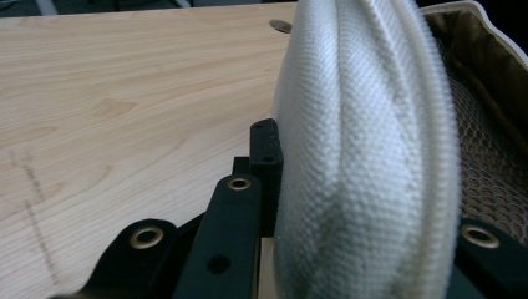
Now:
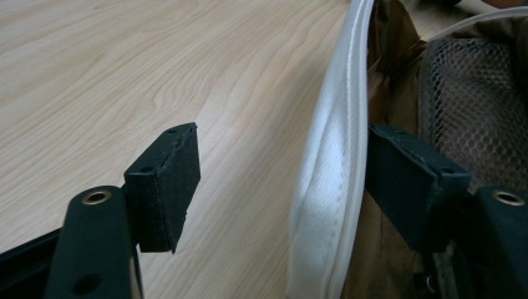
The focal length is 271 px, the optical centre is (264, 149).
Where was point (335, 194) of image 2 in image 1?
moved
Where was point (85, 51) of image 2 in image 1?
[265, 102]
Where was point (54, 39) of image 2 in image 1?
[244, 87]
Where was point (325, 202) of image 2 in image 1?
moved
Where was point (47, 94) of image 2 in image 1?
[242, 127]
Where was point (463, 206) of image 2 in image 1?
on the gripper
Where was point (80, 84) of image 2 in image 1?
hidden
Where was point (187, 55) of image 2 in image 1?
hidden
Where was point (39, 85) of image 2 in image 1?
[237, 119]
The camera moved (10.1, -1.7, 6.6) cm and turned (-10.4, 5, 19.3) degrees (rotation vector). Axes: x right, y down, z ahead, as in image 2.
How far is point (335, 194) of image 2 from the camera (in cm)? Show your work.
Same point in image 1: it moved, so can't triangulate
Depth by eye ≈ 6.9 cm
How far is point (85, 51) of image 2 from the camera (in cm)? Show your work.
Same point in image 1: (265, 102)
Lens distortion: small
With the camera's turn undone = (265, 102) rotated by (10.4, -5, -19.3) degrees = (216, 56)
Parallax in x = 216 - 85 = 131 px
Pixels from centre = 216 - 264 = -48 px
Depth = (focal length * move right - pixels from centre * move ahead) / parallax = (271 * 10.1 - (-48) * 6.6) / 131 = (2737.1 - (-316.8)) / 131 = 3053.9 / 131 = 23.3 cm
